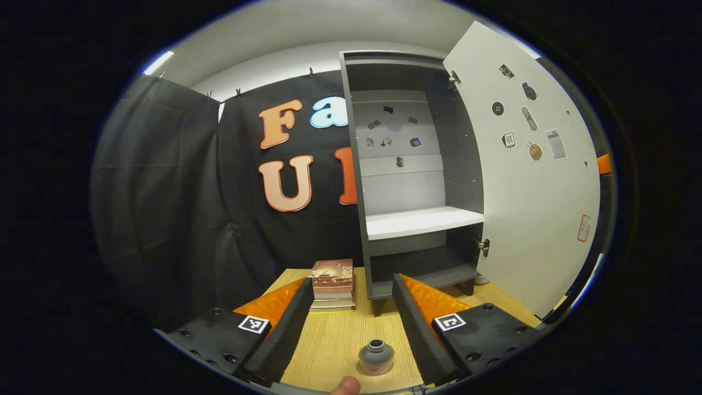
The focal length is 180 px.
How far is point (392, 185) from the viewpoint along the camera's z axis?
70.0 centimetres

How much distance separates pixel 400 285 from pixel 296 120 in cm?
99.9

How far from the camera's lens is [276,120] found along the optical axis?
0.847m

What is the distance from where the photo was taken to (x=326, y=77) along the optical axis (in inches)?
32.93

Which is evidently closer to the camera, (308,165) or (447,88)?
(447,88)

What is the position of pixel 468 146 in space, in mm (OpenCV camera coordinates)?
(369, -199, 465)

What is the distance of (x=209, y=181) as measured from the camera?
0.721 metres

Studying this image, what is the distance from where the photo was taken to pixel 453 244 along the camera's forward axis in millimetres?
621

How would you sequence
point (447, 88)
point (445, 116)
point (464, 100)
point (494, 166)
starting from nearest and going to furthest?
1. point (494, 166)
2. point (464, 100)
3. point (447, 88)
4. point (445, 116)

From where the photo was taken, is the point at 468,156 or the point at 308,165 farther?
the point at 308,165

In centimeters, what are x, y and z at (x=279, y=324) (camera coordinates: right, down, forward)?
(-4.2, 7.9, 6.9)

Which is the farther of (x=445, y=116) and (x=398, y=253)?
(x=398, y=253)

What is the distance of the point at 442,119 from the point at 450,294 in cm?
77.3

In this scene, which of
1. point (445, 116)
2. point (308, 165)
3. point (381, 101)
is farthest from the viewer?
point (308, 165)

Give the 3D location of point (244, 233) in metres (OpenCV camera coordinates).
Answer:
(-0.647, 0.219, 0.888)

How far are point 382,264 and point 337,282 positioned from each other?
184mm

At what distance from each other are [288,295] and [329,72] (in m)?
1.238

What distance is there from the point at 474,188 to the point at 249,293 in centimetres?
128.3

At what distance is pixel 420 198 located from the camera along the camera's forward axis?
705mm

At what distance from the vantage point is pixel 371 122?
681mm

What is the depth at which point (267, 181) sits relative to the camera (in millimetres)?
881

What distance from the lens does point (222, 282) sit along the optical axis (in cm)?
66.4

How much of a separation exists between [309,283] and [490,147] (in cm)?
51.2
